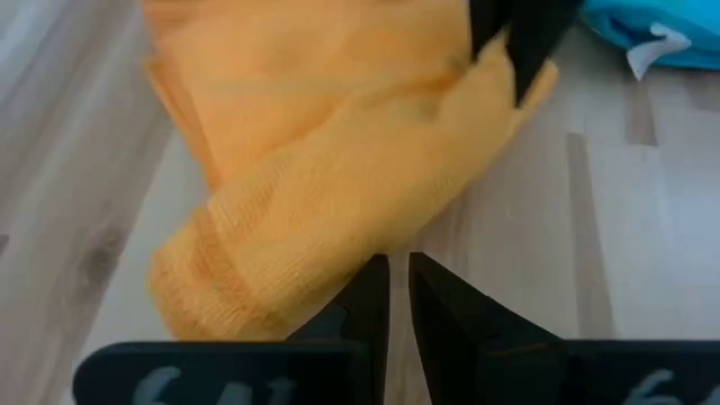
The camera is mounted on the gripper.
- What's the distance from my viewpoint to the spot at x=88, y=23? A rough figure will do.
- 180 millimeters.
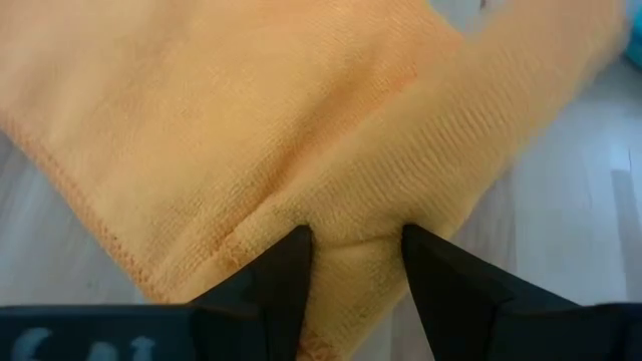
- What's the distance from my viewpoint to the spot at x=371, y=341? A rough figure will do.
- 106 millimeters.
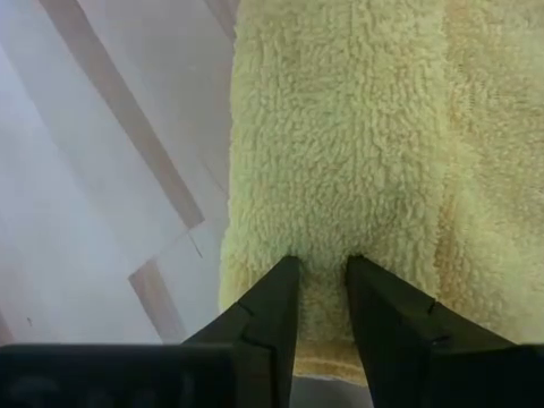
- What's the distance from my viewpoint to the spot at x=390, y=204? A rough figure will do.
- 101 millimeters.
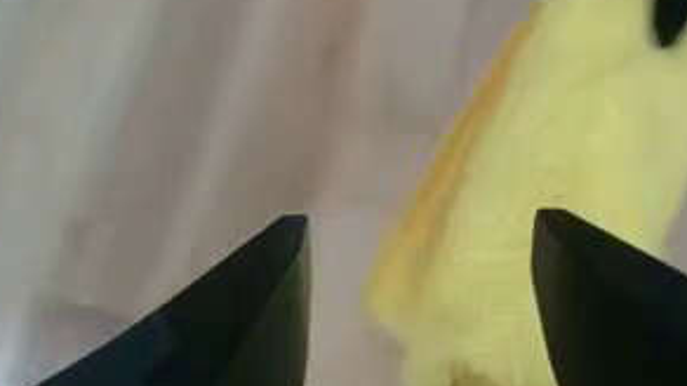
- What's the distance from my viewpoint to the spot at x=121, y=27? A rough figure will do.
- 294 millimeters.
